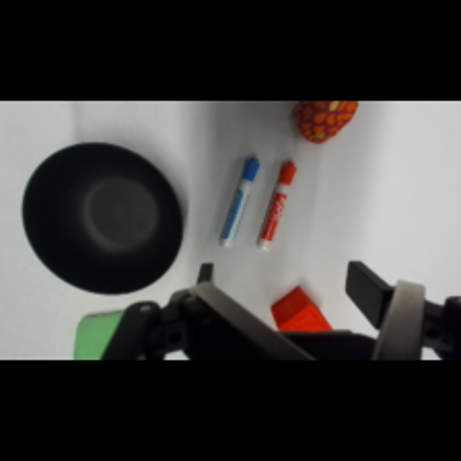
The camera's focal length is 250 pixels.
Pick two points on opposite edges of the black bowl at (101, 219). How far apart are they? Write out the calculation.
Real size ≈ 17.2 cm
Opposite edges: (45, 162), (160, 277)
Apparent size = √((160 − 45)² + (277 − 162)²) = 163 px
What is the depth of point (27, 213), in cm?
27.1
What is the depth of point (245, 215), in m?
0.34
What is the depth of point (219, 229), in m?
0.35
